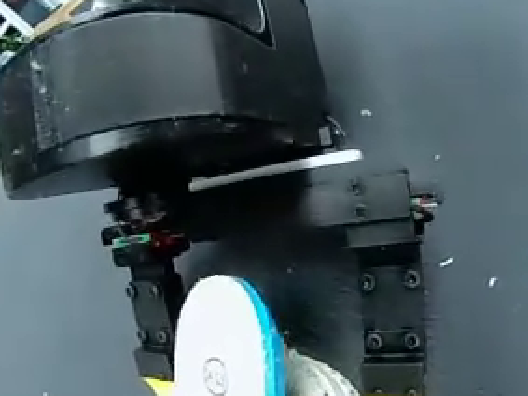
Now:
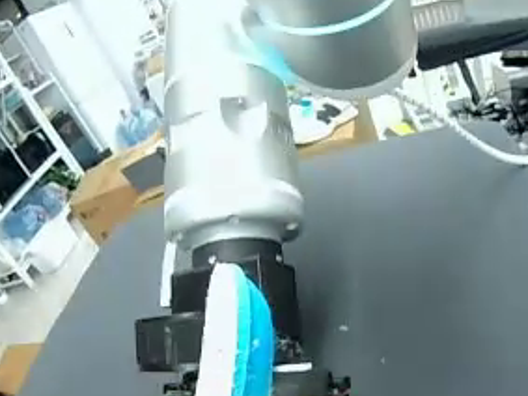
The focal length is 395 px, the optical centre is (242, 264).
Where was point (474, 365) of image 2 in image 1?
out of view
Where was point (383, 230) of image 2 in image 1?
[404, 0]
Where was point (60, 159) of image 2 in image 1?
[11, 27]
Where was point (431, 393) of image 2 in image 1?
[523, 217]
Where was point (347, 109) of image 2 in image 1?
out of view
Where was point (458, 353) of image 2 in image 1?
out of view
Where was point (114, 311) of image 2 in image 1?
hidden
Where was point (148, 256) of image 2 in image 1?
hidden
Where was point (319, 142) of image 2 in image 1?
out of view
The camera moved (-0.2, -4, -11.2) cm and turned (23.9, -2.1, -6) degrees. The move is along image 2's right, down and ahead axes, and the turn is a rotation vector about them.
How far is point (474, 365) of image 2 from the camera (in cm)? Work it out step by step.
Match in image 1: out of view, so can't triangulate
Depth by eye: about 24.5 cm
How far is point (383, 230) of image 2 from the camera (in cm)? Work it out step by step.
Match in image 1: (404, 0)
Lens distortion: too large to triangulate
Depth by eye: about 39.3 cm
